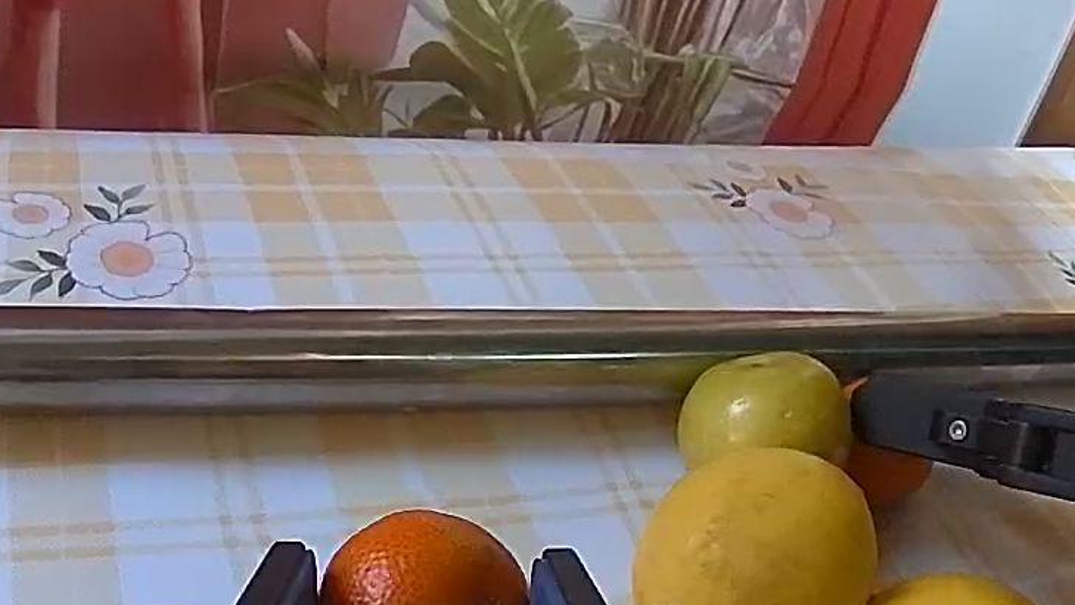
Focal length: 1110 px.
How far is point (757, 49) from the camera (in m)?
0.72
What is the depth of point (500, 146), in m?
0.45
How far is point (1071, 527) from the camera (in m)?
0.32
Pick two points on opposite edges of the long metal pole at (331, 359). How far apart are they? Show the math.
True size ≈ 2.5 cm
Opposite edges: (331, 409), (332, 310)
Size in the image = √((332 − 331)² + (409 − 310)²) = 99 px
